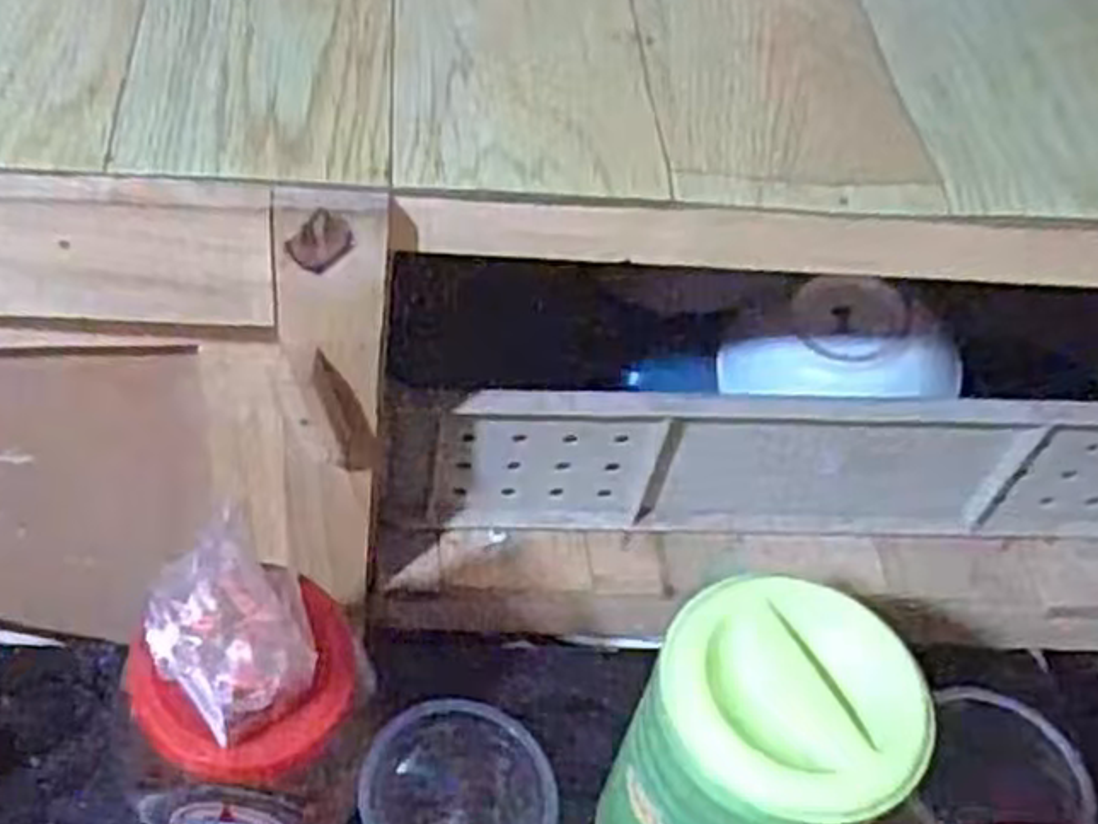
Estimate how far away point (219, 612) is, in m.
0.482
